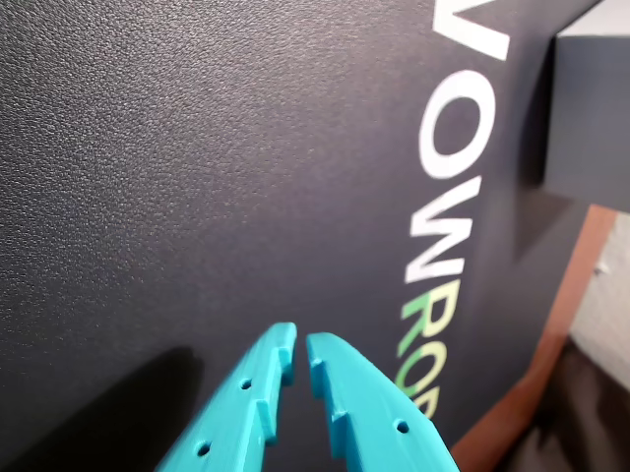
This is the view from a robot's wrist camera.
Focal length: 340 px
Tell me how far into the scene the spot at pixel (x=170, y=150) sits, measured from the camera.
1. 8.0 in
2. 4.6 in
2
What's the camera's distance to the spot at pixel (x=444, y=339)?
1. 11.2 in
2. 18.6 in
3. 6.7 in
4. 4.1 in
1
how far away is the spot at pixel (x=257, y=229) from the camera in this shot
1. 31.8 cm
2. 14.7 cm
2
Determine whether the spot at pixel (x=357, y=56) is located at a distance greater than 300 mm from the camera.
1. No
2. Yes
1
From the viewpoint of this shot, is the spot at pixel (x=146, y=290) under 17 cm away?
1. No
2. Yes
2
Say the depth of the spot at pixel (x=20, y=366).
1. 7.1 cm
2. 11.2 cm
2
